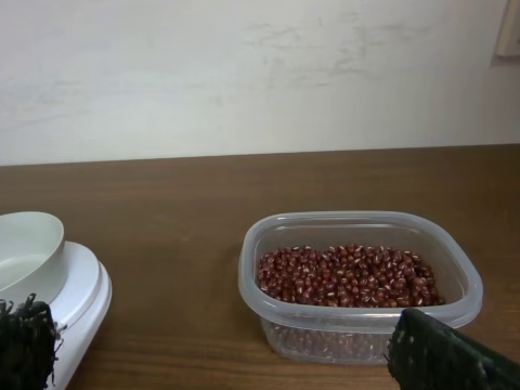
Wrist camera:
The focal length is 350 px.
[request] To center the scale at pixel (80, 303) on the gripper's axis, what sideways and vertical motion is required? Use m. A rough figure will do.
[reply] You'd move 0.12 m to the left and 0.13 m down.
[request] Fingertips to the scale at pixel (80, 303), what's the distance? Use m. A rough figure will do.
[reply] The scale at pixel (80, 303) is 0.24 m away.
